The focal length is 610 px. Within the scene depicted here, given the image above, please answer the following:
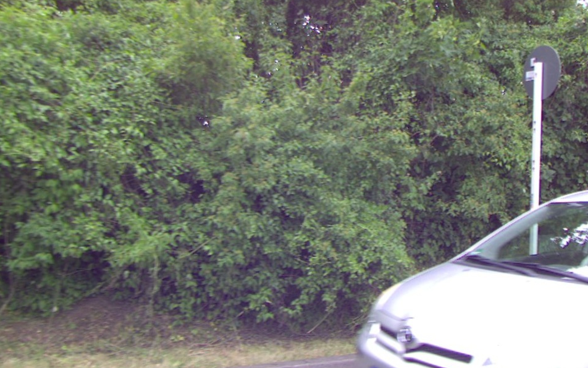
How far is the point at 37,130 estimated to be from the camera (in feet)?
17.5

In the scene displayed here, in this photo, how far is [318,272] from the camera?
240 inches

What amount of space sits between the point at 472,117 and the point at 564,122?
220 cm

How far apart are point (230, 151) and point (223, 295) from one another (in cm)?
168

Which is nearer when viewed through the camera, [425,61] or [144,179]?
[144,179]

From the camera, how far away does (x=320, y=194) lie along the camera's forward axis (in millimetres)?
6119

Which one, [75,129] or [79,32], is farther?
[79,32]

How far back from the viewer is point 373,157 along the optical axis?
23.0 feet

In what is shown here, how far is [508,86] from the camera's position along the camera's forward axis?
873 centimetres

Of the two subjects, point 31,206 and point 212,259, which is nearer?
point 31,206

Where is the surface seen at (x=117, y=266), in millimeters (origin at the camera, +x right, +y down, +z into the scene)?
(-1754, 789, 6015)

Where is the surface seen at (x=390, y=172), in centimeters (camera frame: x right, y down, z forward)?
(125, -14, 794)

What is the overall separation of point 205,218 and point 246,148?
80 centimetres

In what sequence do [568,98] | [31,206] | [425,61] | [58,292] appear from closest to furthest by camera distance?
[31,206]
[58,292]
[425,61]
[568,98]

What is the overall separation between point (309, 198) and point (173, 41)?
2.11 metres

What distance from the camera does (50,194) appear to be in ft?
18.1

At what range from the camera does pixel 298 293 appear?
603 cm

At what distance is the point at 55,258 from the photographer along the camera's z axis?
5.94 metres

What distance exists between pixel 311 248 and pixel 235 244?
0.89 m

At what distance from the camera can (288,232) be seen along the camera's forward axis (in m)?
6.04

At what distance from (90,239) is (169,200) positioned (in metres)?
1.05

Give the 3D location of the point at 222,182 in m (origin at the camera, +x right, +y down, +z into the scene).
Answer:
(-0.71, -0.01, 6.02)

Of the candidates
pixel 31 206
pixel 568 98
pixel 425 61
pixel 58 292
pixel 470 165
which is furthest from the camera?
pixel 568 98
